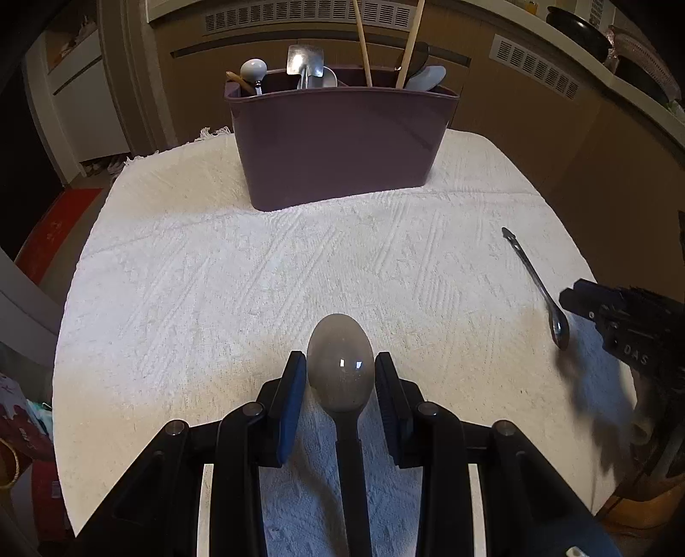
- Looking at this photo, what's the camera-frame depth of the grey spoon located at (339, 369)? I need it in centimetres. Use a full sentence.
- In this image, the depth of the grey spoon located at (339, 369) is roughly 11.5 cm.
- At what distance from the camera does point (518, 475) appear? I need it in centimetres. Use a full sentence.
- Measured from the camera, point (518, 475) is 4.5 cm away.
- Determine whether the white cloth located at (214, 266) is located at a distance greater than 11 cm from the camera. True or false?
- True
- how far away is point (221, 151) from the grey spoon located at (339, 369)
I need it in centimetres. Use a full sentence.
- The actual distance between the grey spoon located at (339, 369) and point (221, 151) is close to 29.2 cm.
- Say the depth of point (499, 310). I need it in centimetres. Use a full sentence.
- Along the camera's viewing axis, point (499, 310) is 18.3 cm out.
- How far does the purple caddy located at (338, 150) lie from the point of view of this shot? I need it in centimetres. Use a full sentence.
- The camera's distance to the purple caddy located at (338, 150) comes out to 18.4 cm.
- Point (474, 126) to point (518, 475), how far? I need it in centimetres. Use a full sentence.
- Going straight from point (474, 126) to point (518, 475) covers 79.4 cm.
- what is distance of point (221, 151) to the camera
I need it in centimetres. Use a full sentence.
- From the lens, point (221, 151) is about 26.4 cm away.
